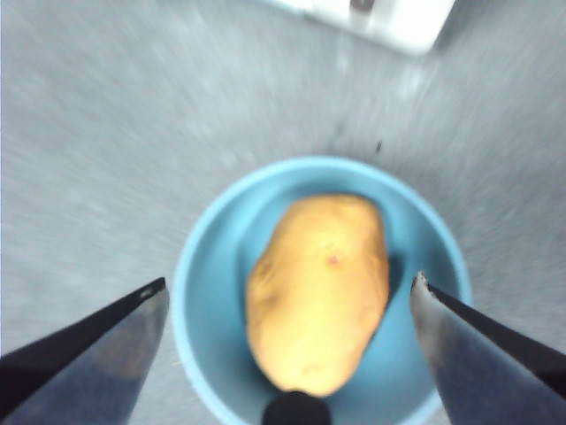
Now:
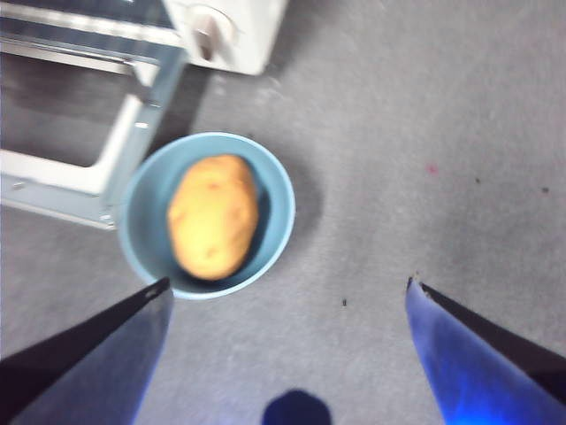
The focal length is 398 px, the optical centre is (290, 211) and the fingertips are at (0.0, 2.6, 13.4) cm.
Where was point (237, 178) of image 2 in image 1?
[372, 252]
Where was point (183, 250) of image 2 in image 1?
[266, 353]
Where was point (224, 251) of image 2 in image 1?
[333, 370]
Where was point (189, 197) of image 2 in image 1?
[291, 272]
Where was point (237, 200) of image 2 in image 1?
[368, 293]
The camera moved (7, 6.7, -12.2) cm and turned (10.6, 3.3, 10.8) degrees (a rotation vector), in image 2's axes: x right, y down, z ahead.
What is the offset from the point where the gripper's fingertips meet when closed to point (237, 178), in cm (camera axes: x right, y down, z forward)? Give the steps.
Same point in image 1: (372, 252)
Lens distortion: small
Without the rotation = (372, 252) rotated by (-10.6, -3.3, -10.8) degrees = (364, 313)
Shift in y = 313 - 178 = 135 px
Pixels from centre = 313 - 211 = 102 px
Depth = (focal length * move down - pixels from centre * move ahead) / shift = (398 * 6.7 - 102 * (-12.2)) / 135 = (2666.6 - (-1244.4)) / 135 = 3911 / 135 = 29.0 cm
Right of the camera = (x - centre x) * depth / focal length = (237 - 290) * 29.0 / 398 = -3.9 cm
Down from the camera = (y - centre y) * depth / focal length = (178 - 211) * 29.0 / 398 = -2.4 cm
From the fingertips = (right, down, depth) - fingertips = (-3.9, -2.4, 29.0) - (0.0, 2.6, 13.4) = (-3.9, -5.0, 15.6) cm
Would the fingertips close on that exact spot? no
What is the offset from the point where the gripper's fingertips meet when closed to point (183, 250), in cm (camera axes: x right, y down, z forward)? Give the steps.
Same point in image 1: (266, 353)
Lens distortion: small
Without the rotation = (266, 353) rotated by (-10.6, -3.3, -10.8) degrees = (277, 448)
Shift in y = 448 - 250 = 198 px
Pixels from centre = 448 - 211 = 237 px
Depth = (focal length * move down - pixels from centre * move ahead) / shift = (398 * 6.7 - 237 * (-12.2)) / 198 = (2666.6 - (-2891.4)) / 198 = 5558 / 198 = 28.1 cm
Right of the camera = (x - centre x) * depth / focal length = (183 - 290) * 28.1 / 398 = -7.6 cm
Down from the camera = (y - centre y) * depth / focal length = (250 - 211) * 28.1 / 398 = 2.8 cm
From the fingertips = (right, down, depth) - fingertips = (-7.6, 2.8, 28.1) - (0.0, 2.6, 13.4) = (-7.6, 0.2, 14.7) cm
Would the fingertips close on that exact spot? no
